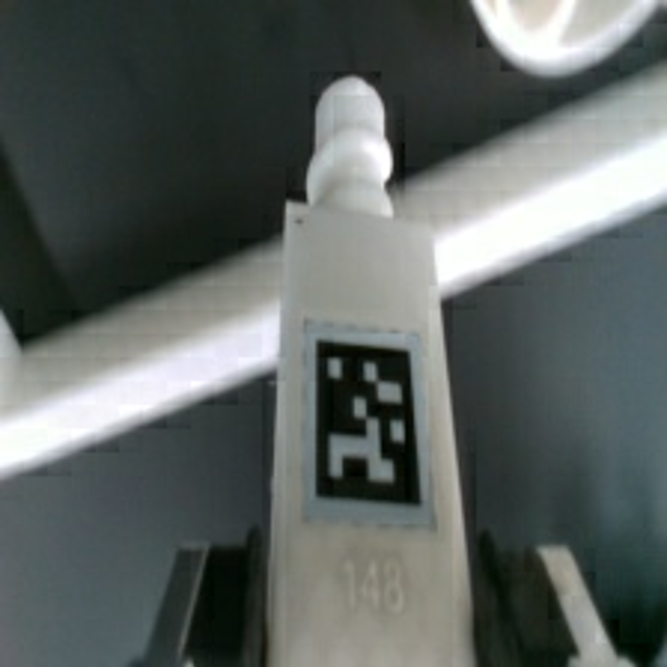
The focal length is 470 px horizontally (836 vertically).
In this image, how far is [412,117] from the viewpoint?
224mm

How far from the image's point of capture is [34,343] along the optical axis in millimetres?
247

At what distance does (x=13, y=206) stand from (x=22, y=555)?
162 millimetres

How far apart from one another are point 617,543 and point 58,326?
0.420 metres

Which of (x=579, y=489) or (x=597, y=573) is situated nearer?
(x=579, y=489)

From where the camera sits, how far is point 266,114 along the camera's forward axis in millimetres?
216

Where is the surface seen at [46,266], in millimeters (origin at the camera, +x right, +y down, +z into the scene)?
(-143, -17, 231)

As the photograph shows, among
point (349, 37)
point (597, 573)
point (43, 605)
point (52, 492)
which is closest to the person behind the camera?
point (349, 37)

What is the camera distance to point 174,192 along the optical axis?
8.84 inches

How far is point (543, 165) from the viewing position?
0.712ft

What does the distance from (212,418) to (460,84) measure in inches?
6.95

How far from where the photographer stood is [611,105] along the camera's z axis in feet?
0.731

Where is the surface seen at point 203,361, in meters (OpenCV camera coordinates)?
(-0.065, 0.009, 0.228)

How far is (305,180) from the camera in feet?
0.756

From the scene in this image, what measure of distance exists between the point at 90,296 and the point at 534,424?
0.276 meters

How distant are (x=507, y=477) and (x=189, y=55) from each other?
26.6 cm

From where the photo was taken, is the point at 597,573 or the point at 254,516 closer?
the point at 254,516

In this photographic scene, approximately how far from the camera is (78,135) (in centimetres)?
20.9

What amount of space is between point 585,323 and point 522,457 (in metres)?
0.073

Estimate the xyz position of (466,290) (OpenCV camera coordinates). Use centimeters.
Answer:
(7.3, -1.2, 27.0)

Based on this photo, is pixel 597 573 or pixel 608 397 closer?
pixel 608 397

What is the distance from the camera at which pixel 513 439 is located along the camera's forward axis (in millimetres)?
326

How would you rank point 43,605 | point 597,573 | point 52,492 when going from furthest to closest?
point 597,573 → point 43,605 → point 52,492
